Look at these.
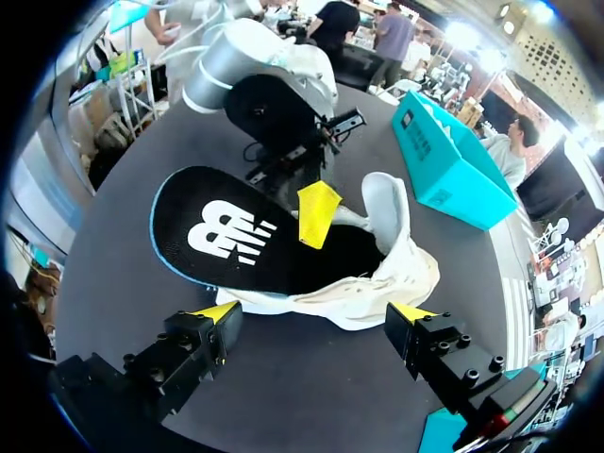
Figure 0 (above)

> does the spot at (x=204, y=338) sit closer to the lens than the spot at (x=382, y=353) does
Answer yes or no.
Yes.
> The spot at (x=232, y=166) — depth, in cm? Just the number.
29.9
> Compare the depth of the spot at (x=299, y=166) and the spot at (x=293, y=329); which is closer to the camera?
spot at (x=299, y=166)
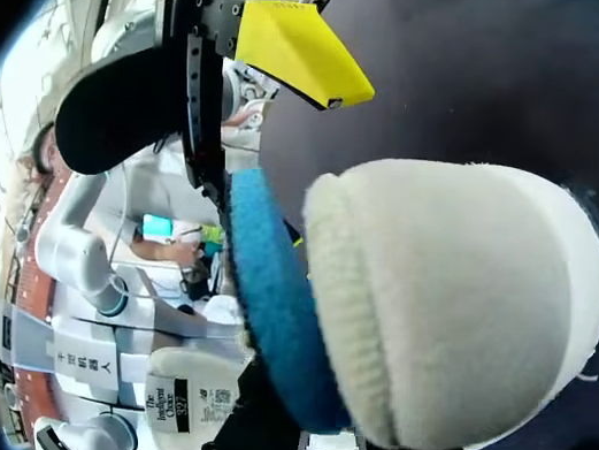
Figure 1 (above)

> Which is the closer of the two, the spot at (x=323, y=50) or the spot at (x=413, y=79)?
spot at (x=323, y=50)
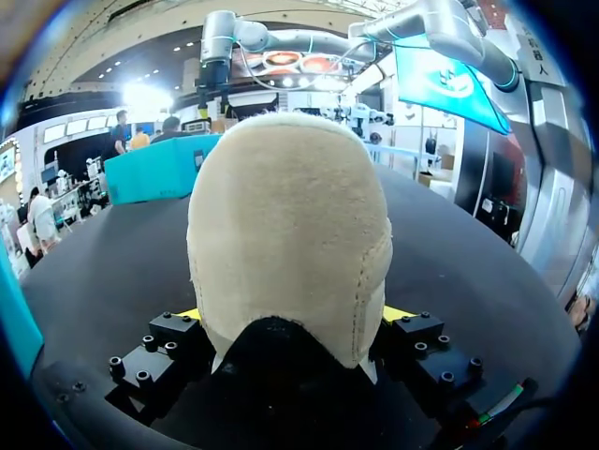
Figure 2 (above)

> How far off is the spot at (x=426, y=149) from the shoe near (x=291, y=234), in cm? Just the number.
367.9
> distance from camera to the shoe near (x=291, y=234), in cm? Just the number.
5.0
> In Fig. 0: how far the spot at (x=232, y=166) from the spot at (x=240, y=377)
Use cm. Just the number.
30.7
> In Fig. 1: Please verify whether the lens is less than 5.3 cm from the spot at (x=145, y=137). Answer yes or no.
No.
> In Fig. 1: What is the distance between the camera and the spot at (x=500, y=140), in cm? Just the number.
9.7
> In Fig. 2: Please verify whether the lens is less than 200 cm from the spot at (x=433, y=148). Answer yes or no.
No.
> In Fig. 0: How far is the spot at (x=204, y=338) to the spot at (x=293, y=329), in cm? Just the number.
16.4
